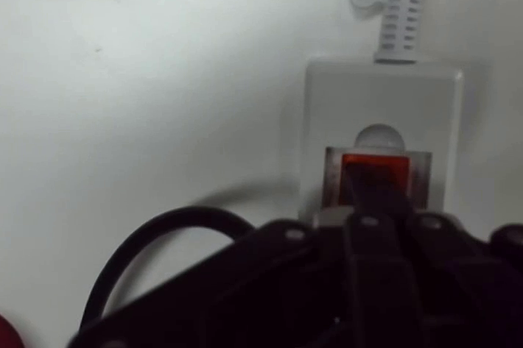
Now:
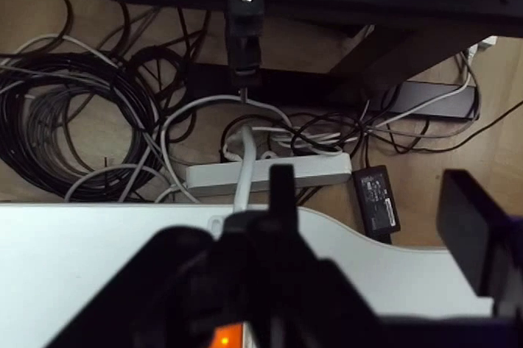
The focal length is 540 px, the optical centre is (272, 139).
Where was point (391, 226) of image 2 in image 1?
out of view
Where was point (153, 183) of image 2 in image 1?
hidden
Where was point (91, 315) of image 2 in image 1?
on the gripper
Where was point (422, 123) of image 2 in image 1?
out of view
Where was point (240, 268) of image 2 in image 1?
on the gripper
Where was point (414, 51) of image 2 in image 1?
out of view
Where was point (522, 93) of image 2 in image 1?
out of view
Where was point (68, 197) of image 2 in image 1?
hidden
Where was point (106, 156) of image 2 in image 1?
out of view
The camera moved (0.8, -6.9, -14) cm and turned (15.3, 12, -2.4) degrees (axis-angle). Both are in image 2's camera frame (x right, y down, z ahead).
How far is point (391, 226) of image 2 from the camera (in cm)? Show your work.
In image 1: out of view, so can't triangulate
Depth by eye ≈ 106.5 cm
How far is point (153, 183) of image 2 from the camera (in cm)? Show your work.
In image 1: hidden, so can't triangulate
Depth by eye ≈ 104.0 cm
